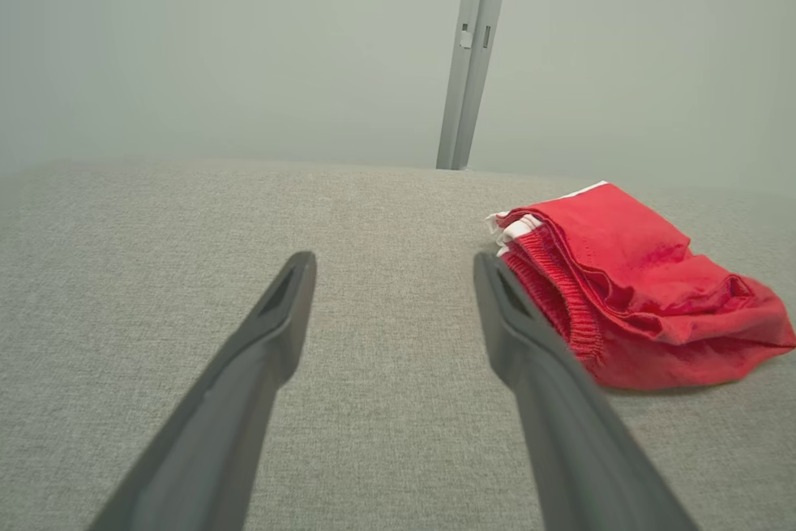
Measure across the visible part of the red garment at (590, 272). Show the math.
Actual span: about 17.4 cm
Edge pixels: (504, 215), (744, 375)
Apparent span = sqrt((744 - 504)^2 + (375 - 215)^2) = 288 px
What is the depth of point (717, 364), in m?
0.223
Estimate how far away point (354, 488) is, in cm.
17.8
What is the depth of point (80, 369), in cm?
21.2
